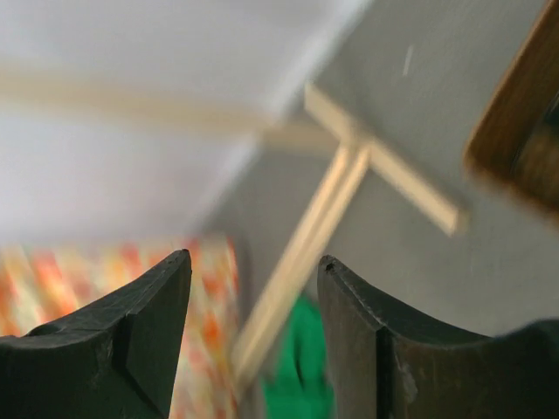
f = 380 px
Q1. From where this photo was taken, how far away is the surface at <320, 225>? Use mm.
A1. 489

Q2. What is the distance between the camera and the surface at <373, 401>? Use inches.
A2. 3.0

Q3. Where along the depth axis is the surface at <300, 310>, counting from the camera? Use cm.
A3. 51.0

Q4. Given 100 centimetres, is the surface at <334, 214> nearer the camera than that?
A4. yes

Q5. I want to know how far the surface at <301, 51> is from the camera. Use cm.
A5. 53.4

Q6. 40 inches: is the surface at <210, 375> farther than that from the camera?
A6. no

